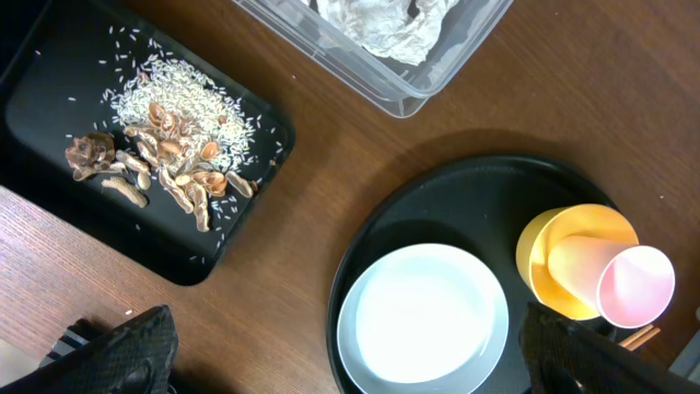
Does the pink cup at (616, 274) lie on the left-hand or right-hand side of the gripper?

right

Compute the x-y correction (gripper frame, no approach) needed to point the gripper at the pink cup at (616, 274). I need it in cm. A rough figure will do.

24 cm right, then 13 cm down

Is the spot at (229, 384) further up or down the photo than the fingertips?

down

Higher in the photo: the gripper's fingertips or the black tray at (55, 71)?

the black tray at (55, 71)

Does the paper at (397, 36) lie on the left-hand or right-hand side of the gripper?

right

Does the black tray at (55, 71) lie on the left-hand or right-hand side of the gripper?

left

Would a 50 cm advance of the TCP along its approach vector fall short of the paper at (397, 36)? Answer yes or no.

no

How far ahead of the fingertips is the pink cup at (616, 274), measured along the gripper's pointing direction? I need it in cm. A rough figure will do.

18 cm

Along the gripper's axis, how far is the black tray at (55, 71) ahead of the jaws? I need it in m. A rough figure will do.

0.27 m

